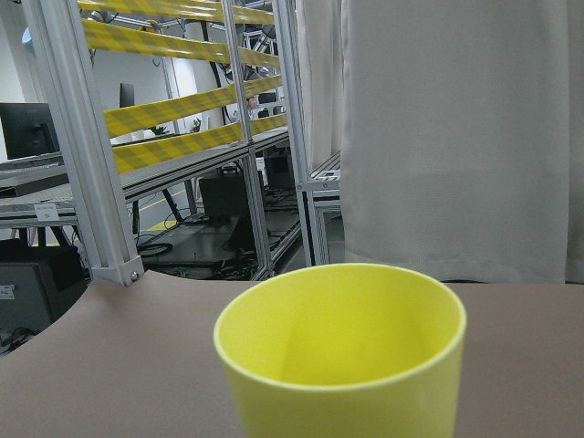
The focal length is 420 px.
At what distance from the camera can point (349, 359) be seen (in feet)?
0.573

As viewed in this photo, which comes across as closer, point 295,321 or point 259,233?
point 295,321

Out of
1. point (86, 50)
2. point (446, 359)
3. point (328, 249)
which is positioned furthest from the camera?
point (328, 249)

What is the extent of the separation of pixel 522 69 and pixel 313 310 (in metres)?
0.758

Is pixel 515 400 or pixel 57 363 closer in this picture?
pixel 515 400

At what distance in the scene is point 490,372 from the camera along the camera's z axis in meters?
0.234

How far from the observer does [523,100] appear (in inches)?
29.73

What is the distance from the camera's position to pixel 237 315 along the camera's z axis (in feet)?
0.493

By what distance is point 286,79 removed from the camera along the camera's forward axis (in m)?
0.903

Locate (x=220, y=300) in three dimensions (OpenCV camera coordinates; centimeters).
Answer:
(-6.1, 6.8, 36.2)

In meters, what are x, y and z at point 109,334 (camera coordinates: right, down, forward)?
(-0.143, 0.089, 0.331)

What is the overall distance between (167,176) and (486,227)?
1073 mm

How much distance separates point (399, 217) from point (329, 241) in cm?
20.1

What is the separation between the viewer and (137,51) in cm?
144.6

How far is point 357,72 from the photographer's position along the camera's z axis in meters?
0.848

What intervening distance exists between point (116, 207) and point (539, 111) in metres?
0.714

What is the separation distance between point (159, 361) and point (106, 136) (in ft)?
0.669

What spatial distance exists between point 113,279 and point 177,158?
4.410 feet

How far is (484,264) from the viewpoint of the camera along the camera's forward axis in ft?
2.901

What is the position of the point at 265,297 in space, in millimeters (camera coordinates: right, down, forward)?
(-10, 29, 162)

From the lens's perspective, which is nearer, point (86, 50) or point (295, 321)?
point (295, 321)

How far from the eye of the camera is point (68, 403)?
260 mm

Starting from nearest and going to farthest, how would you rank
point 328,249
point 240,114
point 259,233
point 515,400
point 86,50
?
1. point 515,400
2. point 86,50
3. point 328,249
4. point 240,114
5. point 259,233
